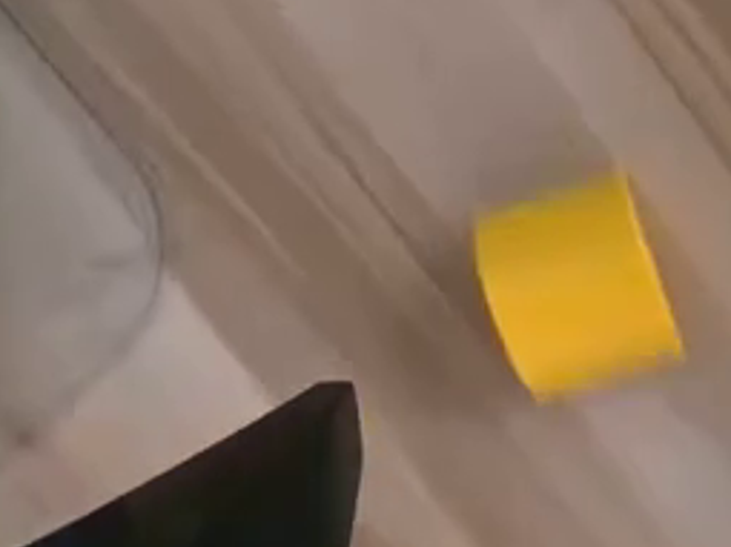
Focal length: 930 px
the surface at x=342, y=413 camera distance (cm) = 10.1
farther from viewpoint the surface at x=345, y=219 vs the small yellow block seen at x=580, y=287 = surface at x=345, y=219
more distant: the surface at x=32, y=290 or the surface at x=460, y=1 = surface at x=32, y=290
the surface at x=170, y=525 distance to camera (cm) = 7.5
the surface at x=534, y=368 z-depth (cm) = 16.7
depth to the surface at x=723, y=55 (cm) = 16.6
Distance (the small yellow block seen at x=580, y=287, the surface at x=460, y=1) (cm) = 6.2
